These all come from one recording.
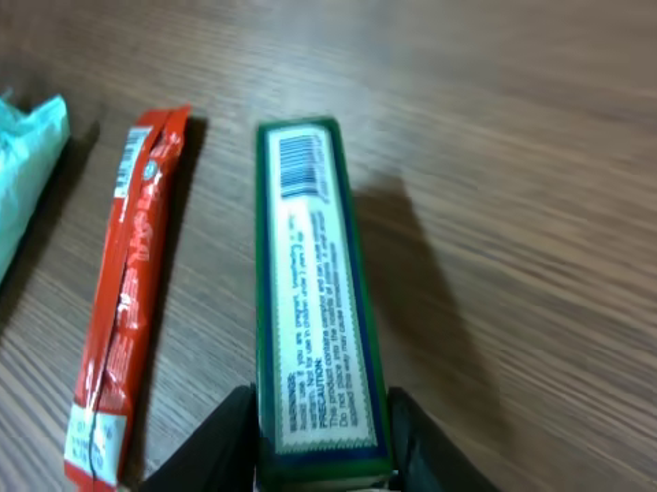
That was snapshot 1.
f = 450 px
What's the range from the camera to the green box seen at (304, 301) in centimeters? 8.9
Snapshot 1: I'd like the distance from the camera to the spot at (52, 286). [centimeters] 20.0
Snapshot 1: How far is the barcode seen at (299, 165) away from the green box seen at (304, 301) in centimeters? 3.6
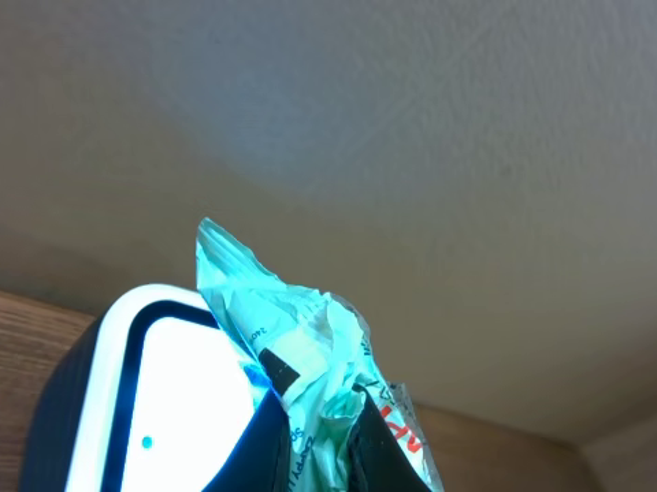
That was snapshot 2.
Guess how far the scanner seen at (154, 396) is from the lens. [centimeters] 14.6
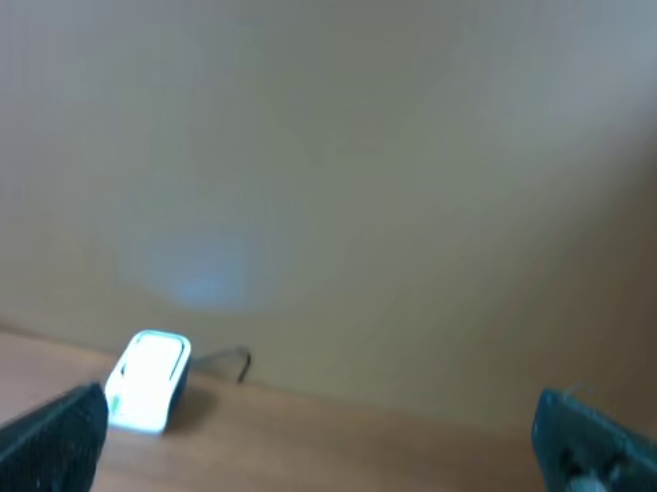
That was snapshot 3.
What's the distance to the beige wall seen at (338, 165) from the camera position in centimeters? 63.3
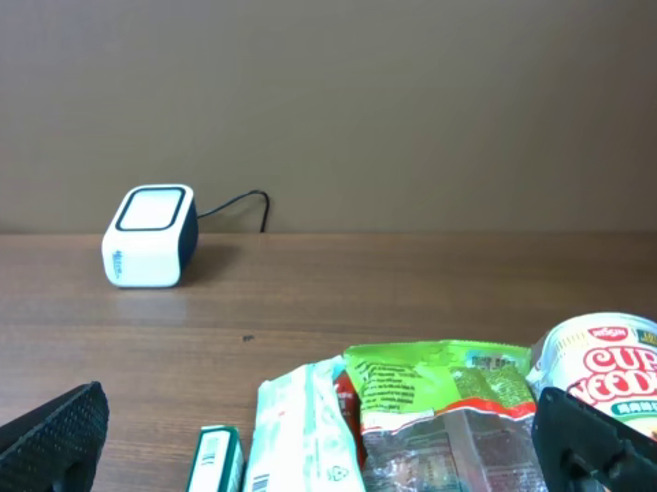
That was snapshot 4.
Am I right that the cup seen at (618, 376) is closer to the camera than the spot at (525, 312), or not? Yes
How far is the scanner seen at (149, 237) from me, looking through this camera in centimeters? 48.9
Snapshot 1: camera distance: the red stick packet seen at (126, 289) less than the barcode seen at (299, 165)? No
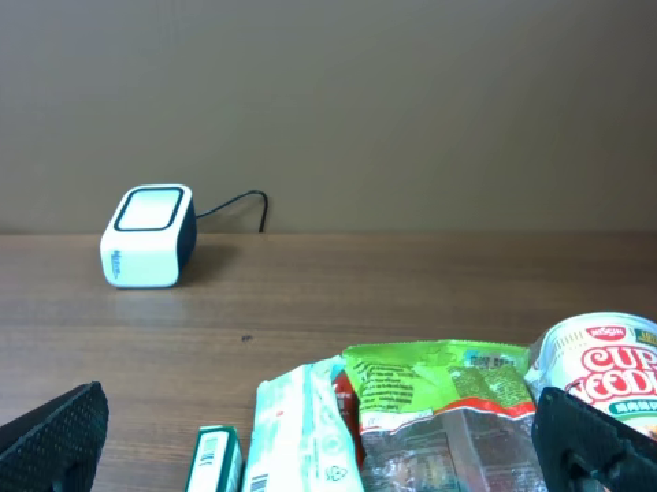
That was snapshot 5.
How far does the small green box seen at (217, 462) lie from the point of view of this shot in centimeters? 25.4
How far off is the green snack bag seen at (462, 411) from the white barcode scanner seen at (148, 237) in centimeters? 37.1
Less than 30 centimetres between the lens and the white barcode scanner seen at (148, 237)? No
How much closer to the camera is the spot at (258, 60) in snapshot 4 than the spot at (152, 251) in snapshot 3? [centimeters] 15.0
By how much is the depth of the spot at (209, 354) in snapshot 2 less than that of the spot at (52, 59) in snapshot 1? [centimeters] 5.9
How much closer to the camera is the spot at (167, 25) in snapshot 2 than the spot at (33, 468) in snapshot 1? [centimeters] 3.3
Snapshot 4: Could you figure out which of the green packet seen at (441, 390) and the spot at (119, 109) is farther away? spot at (119, 109)
